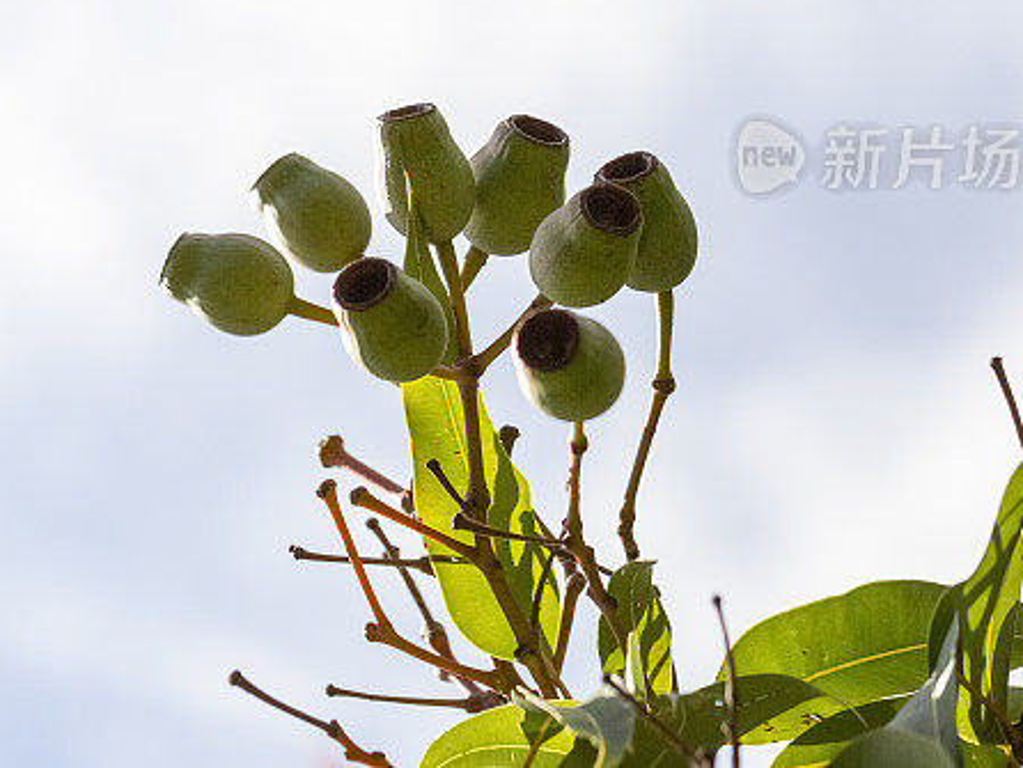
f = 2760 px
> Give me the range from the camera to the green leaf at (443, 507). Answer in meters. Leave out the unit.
0.514
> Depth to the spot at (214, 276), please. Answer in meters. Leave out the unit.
0.515
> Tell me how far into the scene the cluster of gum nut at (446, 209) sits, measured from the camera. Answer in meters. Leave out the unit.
0.513
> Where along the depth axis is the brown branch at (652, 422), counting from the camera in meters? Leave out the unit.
0.503
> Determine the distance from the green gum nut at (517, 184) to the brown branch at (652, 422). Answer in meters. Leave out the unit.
0.051
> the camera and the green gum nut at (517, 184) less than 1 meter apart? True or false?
true
